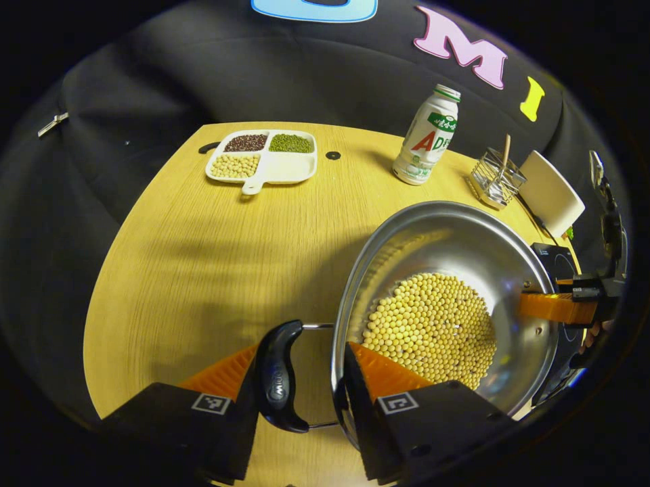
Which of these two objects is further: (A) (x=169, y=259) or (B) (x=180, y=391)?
(A) (x=169, y=259)

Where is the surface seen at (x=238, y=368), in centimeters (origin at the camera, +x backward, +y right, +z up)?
(-9.3, -4.5, -7.8)

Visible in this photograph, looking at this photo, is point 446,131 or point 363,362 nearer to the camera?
point 363,362

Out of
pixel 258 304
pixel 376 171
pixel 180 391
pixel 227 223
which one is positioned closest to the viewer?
pixel 180 391

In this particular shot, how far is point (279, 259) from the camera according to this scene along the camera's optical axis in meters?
0.20

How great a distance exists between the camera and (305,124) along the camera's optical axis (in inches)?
16.60

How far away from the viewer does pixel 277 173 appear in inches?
10.31

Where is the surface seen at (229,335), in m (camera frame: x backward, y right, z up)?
(-0.151, -0.077, -0.087)

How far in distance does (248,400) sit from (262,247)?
0.539 ft

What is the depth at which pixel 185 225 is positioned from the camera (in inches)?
8.11

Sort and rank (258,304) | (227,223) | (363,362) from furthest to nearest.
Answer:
(227,223)
(258,304)
(363,362)

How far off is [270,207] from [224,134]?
0.846 feet

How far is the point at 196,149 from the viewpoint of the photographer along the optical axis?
301mm

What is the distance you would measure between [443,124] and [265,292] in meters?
0.32

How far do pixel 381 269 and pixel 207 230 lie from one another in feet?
0.60

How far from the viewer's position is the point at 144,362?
0.11 m

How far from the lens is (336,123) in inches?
17.84

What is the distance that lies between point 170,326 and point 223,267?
83 millimetres

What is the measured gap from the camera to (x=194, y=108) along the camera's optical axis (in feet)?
1.08

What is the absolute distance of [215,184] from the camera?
25.3cm

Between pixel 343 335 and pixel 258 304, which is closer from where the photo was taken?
pixel 343 335

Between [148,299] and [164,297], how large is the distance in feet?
0.06

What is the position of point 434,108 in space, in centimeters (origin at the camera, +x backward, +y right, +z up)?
(-21.1, 15.5, 20.6)
